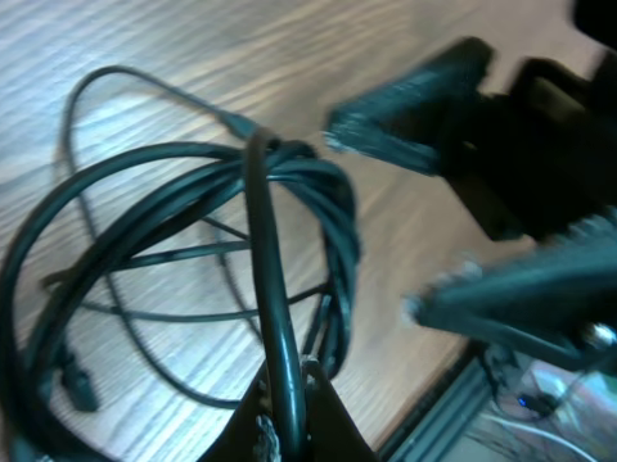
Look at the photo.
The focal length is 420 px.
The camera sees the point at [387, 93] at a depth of 176 mm.
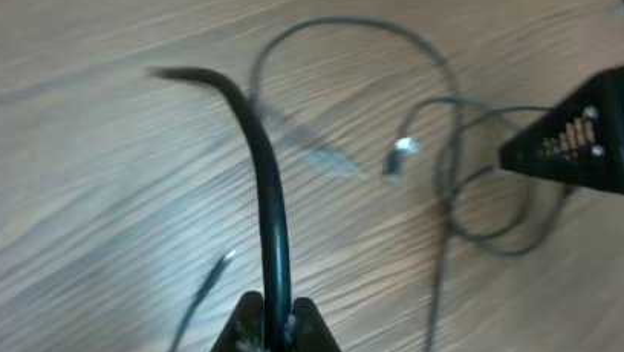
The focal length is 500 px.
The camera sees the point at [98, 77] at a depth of 381 mm.
